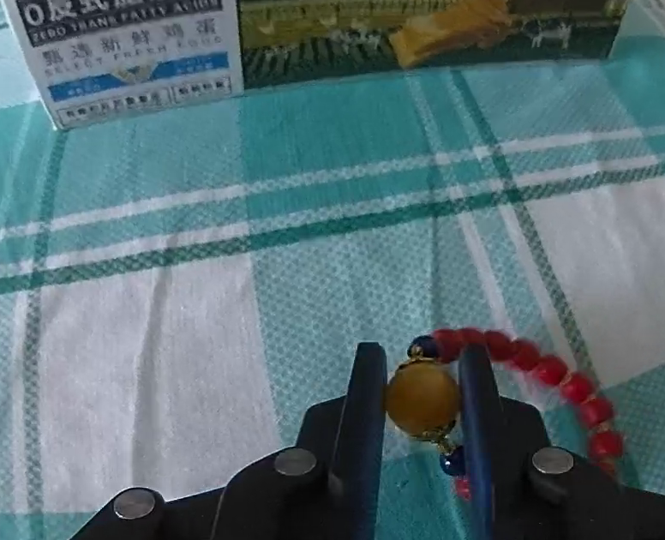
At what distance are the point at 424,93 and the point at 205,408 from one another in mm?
154

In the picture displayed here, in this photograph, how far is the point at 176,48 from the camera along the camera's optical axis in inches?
7.20

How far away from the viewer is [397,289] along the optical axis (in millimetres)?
168

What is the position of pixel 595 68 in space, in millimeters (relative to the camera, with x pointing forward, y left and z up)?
(230, -131, 102)

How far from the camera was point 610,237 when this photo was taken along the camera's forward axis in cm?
17.9

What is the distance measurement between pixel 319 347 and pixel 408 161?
0.266ft

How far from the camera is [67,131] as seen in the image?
20.1 cm

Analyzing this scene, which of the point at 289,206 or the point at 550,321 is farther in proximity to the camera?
the point at 289,206

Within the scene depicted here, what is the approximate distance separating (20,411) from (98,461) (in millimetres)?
32

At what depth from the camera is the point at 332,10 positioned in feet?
0.602

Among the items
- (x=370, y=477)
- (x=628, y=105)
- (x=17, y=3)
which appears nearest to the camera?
(x=370, y=477)

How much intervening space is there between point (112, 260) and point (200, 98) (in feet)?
0.259

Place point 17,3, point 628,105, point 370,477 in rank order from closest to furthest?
1. point 370,477
2. point 17,3
3. point 628,105

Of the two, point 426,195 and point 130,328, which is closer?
point 130,328

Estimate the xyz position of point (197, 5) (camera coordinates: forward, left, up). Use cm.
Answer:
(16.9, 5.1, 9.2)

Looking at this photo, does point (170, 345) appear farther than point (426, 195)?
No

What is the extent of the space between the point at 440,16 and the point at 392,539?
19.0 centimetres

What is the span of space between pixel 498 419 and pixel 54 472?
127 mm

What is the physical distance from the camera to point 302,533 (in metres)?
0.070

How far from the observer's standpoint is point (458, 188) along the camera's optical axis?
18.9 centimetres

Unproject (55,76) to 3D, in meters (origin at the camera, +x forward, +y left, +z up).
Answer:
(0.179, 0.112, 0.072)

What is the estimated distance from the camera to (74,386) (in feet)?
0.489

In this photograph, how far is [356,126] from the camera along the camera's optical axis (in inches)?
8.05
